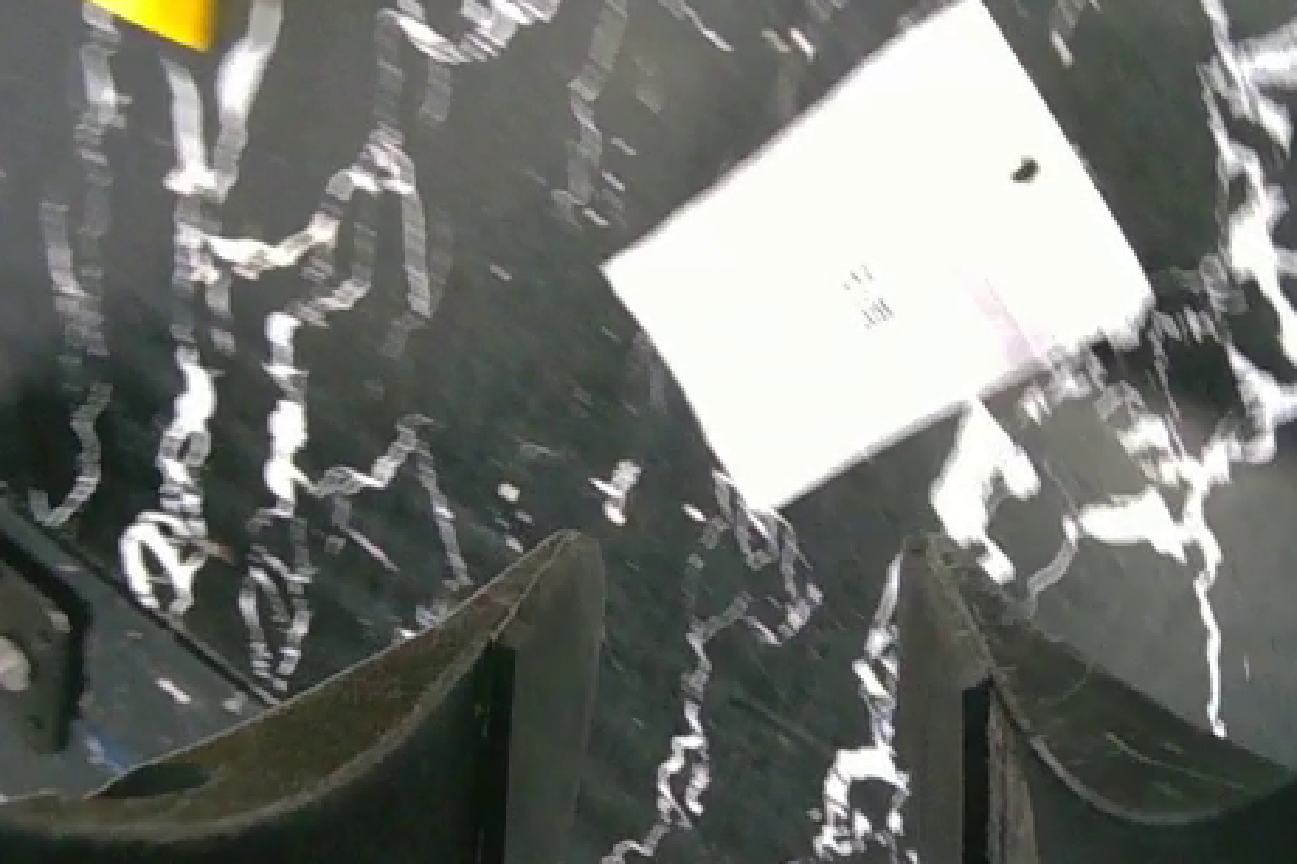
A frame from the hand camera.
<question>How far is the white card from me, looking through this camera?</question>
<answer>22.7 centimeters.</answer>
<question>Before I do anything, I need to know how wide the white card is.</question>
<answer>6.0 centimeters.</answer>
